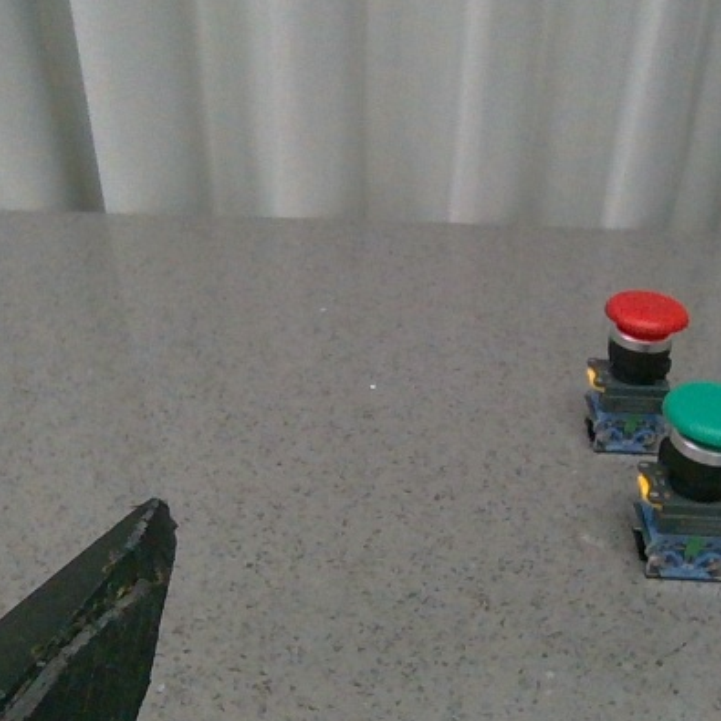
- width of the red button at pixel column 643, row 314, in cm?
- It measures about 3.7 centimetres.
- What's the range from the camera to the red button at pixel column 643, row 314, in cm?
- I'd estimate 33.5 centimetres.
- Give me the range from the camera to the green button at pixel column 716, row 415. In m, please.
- It's 0.263 metres away.
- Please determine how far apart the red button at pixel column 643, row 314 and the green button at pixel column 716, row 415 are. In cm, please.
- About 8.3 centimetres apart.
